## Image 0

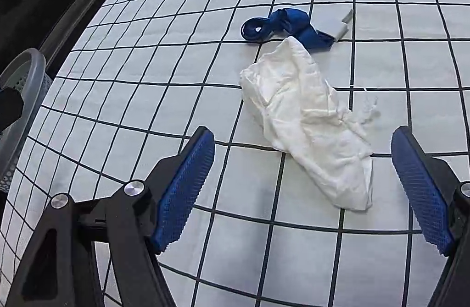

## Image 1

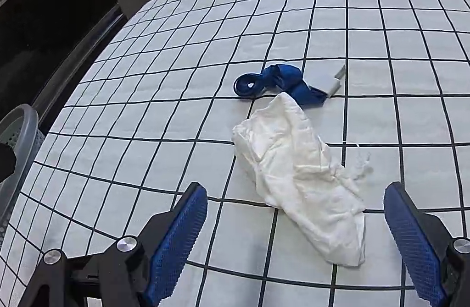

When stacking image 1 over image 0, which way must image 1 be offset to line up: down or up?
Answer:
up
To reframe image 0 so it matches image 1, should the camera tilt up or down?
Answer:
up
